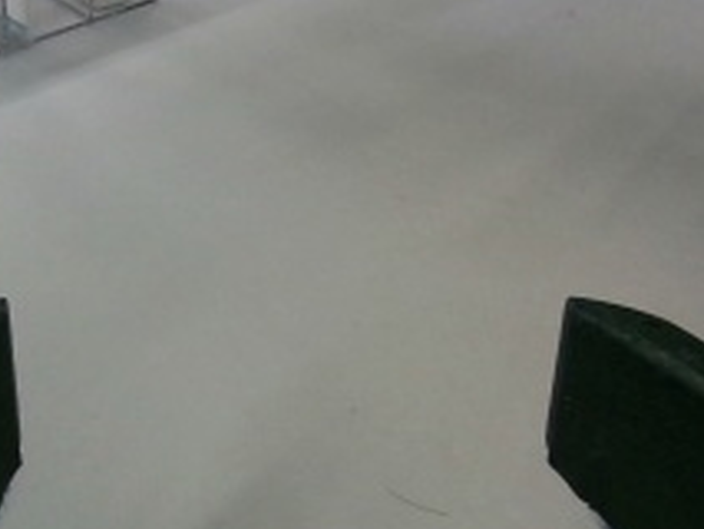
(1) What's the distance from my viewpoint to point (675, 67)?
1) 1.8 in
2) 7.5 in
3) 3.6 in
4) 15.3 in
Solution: 4
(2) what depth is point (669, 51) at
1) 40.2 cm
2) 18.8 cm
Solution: 1
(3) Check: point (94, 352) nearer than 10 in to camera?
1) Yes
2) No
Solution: 1
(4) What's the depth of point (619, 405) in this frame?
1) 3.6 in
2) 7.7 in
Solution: 1
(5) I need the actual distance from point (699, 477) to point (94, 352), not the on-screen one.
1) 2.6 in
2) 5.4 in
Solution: 2
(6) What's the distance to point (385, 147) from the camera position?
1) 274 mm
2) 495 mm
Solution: 1
